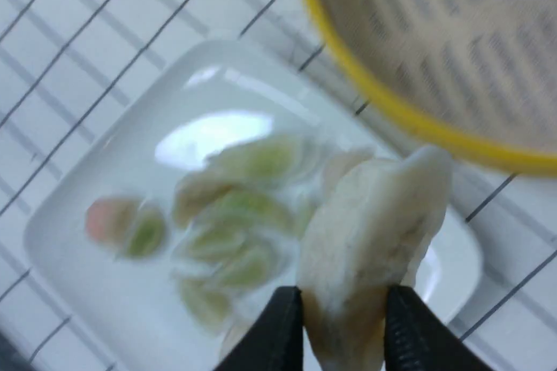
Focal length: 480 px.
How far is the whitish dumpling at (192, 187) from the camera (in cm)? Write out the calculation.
Actual size ~ 2.3 cm
Edges: (184, 178), (207, 205)
Size in the image = sqrt((207 - 184)**2 + (205 - 178)**2) = 35 px
Depth = focal length * actual size / size in the image = 480 * 2.3 / 35 = 31.5 cm
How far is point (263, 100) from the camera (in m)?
0.298
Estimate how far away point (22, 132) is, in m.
0.341
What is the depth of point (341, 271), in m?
0.111
